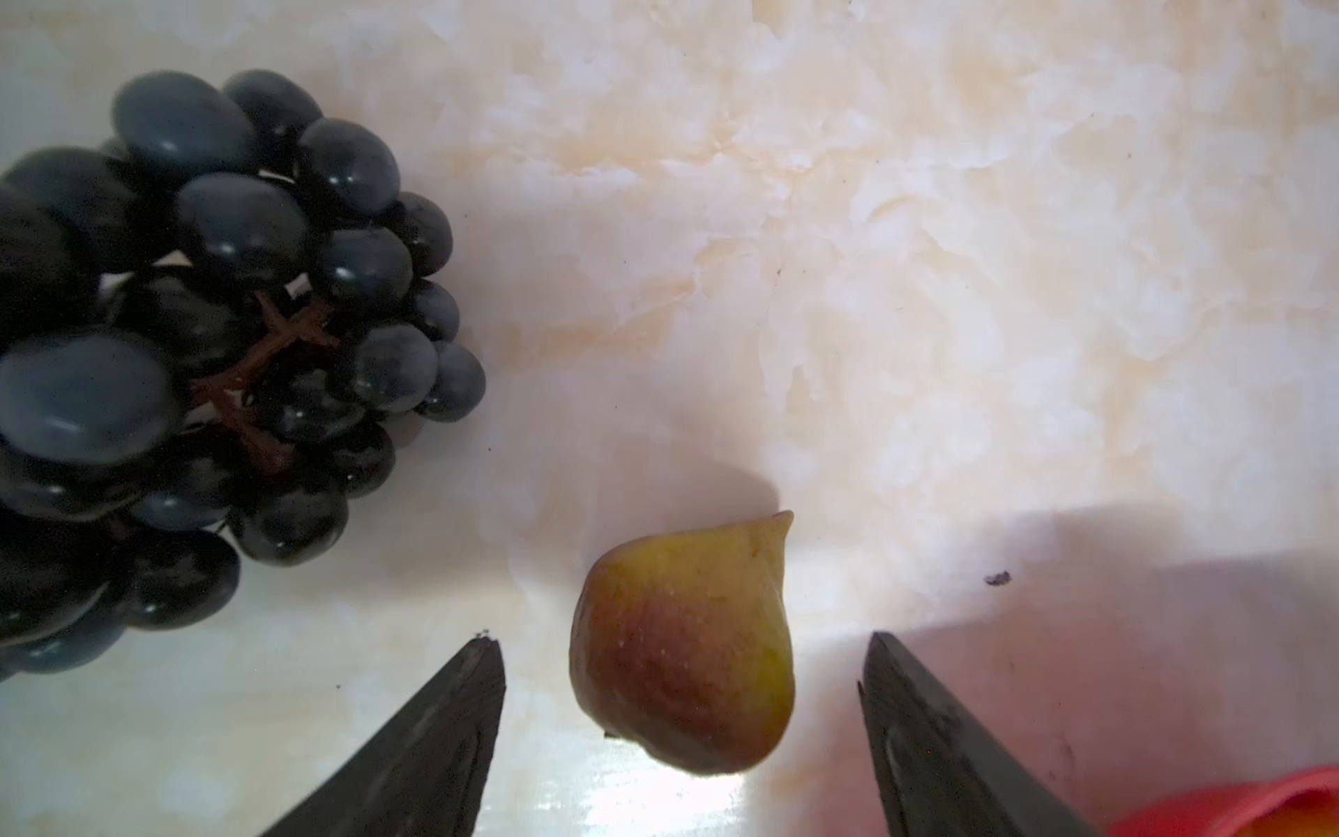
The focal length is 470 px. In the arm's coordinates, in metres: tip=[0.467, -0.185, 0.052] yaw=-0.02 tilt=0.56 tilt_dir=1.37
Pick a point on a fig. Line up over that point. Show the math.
Fig: pixel (690, 578)
Going straight down, the gripper lands at: (675, 665)
Error right in the picture ≈ 0.003 m
Error up in the picture ≈ 0.018 m
Picture right, in the arm's axes = (cos(yaw), sin(yaw)) = (cos(-0.02), sin(-0.02)) = (1.000, -0.020)
Picture up, in the arm's axes = (-sin(yaw), cos(yaw)) = (0.020, 1.000)
Move = error right × picture right + error up × picture up = 0.003 × (1.000, -0.020) + 0.018 × (0.020, 1.000) = (0.003, 0.018) m
Target = tip + move = (0.467, -0.185) + (0.003, 0.018) = (0.470, -0.167) m
Length of the move = √(0.003² + 0.018²) = 0.018 m
Lined up already (within 0.02 m)? 0.018 < 0.02, so yes
